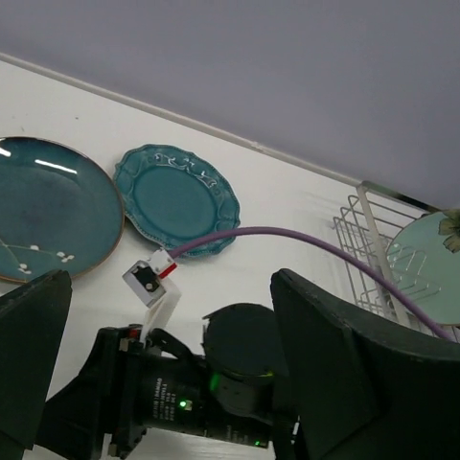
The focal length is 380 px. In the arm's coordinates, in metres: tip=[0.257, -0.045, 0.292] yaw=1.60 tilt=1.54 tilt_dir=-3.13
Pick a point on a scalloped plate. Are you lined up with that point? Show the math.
Scalloped plate: pixel (177, 198)
Where the gripper would land, going straight down: (83, 392)
Offset right in the picture ≈ 0.110 m
Offset up in the picture ≈ 0.313 m
Picture right, in the arm's axes = (cos(yaw), sin(yaw)) = (cos(1.60), sin(1.60)) = (-0.029, 1.000)
Picture up, in the arm's axes = (-sin(yaw), cos(yaw)) = (-1.000, -0.029)
Move = offset right × picture right + offset up × picture up = 0.110 × (-0.029, 1.000) + 0.313 × (-1.000, -0.029) = (-0.316, 0.101) m
New position = tip + move = (0.257, -0.045) + (-0.316, 0.101) = (-0.059, 0.056) m
Distance to move = √((-0.316)² + 0.101²) = 0.332 m
Lined up (within 0.02 m)? 0.332 ≥ 0.02, so no
